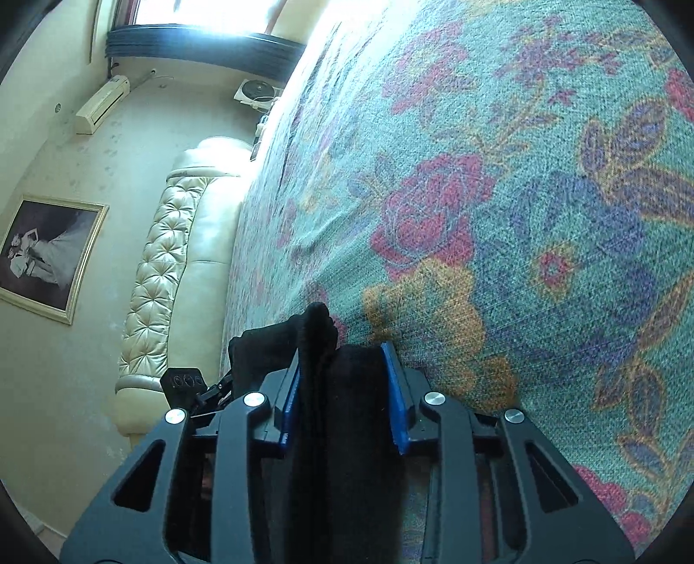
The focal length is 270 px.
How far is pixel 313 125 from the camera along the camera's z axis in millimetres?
323

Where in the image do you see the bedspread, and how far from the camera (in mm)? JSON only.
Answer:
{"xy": [521, 217], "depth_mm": 66}

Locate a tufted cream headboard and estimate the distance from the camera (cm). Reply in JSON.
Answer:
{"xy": [174, 260], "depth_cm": 117.8}

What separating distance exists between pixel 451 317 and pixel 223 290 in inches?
49.81

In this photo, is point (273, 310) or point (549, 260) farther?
point (273, 310)

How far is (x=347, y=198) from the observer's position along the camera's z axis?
6.95 inches

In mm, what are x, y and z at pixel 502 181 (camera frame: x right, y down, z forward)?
(50, -33, 73)

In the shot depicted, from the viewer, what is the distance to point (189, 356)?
3.314 feet

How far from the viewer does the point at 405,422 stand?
0.223 ft

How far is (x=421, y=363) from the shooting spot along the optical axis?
96 millimetres

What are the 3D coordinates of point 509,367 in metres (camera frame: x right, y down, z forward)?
(0.046, 0.025, 0.064)

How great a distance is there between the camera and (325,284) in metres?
0.185

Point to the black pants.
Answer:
(321, 343)

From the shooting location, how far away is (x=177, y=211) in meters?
1.289

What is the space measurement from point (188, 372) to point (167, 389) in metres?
0.057

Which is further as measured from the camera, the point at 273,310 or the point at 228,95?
the point at 228,95

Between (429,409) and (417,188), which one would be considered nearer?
(429,409)

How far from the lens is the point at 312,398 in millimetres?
93

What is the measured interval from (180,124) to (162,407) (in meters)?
2.298

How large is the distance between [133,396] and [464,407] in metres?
1.354
